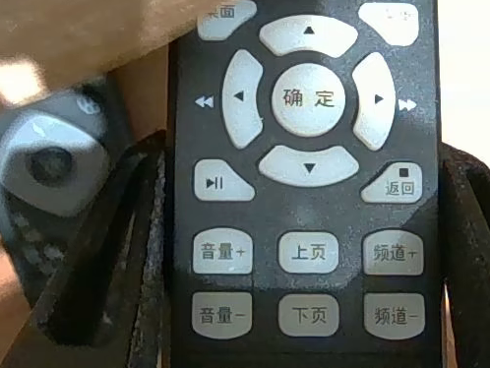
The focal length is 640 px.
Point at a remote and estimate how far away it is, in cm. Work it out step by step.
Location: (304, 360)
Endpoints: (170, 198), (436, 193)
Apparent span = √((436 − 170)² + (198 − 193)²) = 266 px
True span ≈ 3.9 cm
Distance = focal length × true span ÷ apparent span = 640 × 3.9 ÷ 266 = 9.4 cm
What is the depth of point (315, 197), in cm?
9.4
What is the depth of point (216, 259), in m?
0.093
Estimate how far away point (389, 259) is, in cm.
9.3
